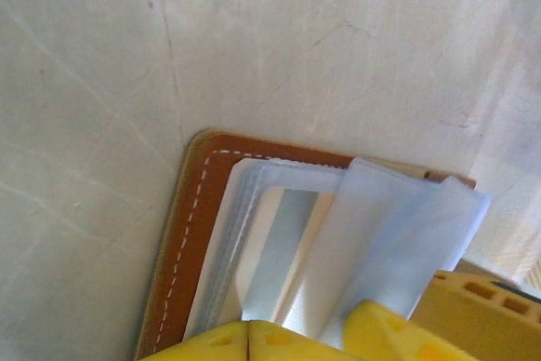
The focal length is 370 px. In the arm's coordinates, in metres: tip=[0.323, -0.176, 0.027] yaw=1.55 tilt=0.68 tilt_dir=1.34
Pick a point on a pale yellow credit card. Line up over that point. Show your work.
Pale yellow credit card: at (272, 247)
Spot straight below the gripper: (228, 320)
Error right in the image ≈ 0.015 m
Error up in the image ≈ 0.018 m
Image right, in the arm's axes = (cos(yaw), sin(yaw)) = (cos(1.55), sin(1.55)) = (0.021, 1.000)
Image up, in the arm's axes = (-sin(yaw), cos(yaw)) = (-1.000, 0.021)
Move = error right × image right + error up × image up = 0.015 × (0.021, 1.000) + 0.018 × (-1.000, 0.021) = (-0.018, 0.015) m
New position = tip + move = (0.323, -0.176) + (-0.018, 0.015) = (0.305, -0.161) m
Distance to move = √((-0.018)² + 0.015²) = 0.023 m
Lined up before moving (within 0.02 m)? 0.023 ≥ 0.02, so no
